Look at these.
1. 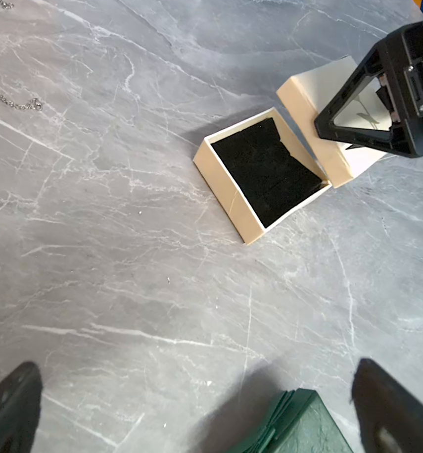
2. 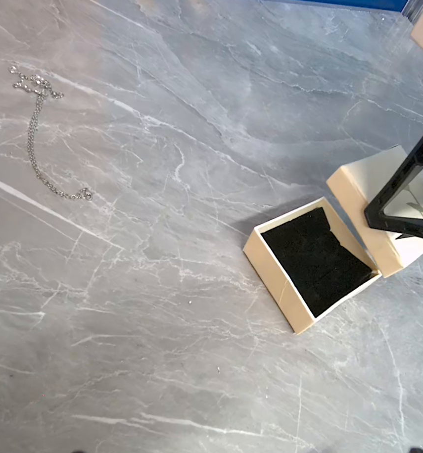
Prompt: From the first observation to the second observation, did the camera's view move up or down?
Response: up

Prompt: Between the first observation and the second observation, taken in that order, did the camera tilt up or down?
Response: up

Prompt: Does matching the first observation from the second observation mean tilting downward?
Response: yes

